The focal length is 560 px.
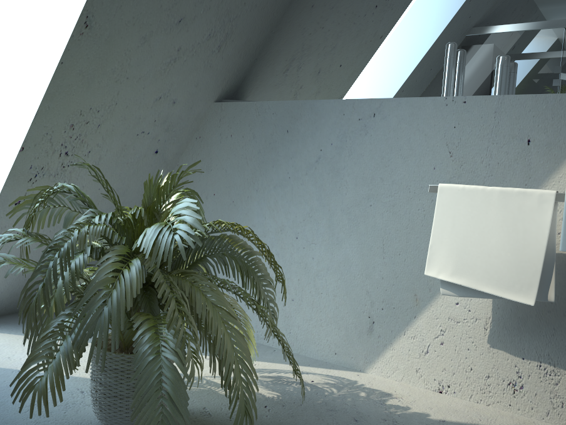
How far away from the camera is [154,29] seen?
238 centimetres

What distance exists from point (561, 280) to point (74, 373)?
195 cm

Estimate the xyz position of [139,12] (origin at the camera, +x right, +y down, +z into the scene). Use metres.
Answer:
(-0.58, -0.81, 2.27)

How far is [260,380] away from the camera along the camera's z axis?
7.65 feet

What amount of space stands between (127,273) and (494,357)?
4.87ft

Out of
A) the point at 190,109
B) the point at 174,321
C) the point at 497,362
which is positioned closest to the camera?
the point at 174,321

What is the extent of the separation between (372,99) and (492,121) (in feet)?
1.74

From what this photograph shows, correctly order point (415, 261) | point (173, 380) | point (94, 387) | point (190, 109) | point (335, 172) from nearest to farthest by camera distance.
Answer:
point (173, 380) < point (94, 387) < point (415, 261) < point (335, 172) < point (190, 109)

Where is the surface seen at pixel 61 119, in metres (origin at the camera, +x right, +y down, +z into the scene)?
(-0.95, -0.40, 2.39)

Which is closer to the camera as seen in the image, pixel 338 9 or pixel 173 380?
pixel 173 380

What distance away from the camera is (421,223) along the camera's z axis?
2.34 m

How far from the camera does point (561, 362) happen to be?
2.05m

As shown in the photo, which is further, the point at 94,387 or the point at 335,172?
the point at 335,172

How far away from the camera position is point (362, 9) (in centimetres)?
260

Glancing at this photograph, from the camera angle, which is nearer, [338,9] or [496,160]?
[496,160]

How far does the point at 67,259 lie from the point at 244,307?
1.51 m

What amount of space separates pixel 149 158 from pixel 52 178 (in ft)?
1.73

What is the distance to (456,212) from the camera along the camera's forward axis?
2052mm

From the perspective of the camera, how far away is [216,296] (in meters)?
1.65

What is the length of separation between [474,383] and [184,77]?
1893 millimetres

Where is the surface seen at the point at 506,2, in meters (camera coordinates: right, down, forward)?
(0.90, -0.84, 2.25)

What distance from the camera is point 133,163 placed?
2.89m

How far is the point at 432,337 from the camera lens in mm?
2325
